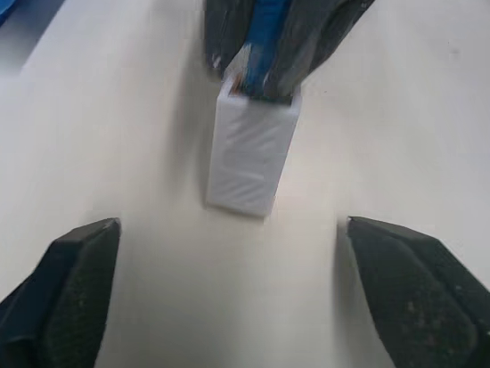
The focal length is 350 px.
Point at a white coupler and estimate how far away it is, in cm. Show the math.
Position in the image: (249, 152)
Endpoints: (212, 142), (286, 154)
Apparent span = sqrt((286 - 212)**2 + (154 - 142)**2) = 75 px
Actual span ~ 2.0 cm
Depth = focal length * actual span / apparent span = 350 * 2.0 / 75 = 9.3 cm
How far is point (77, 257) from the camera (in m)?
0.070
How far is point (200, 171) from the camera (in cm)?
12.0
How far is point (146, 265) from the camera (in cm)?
10.5
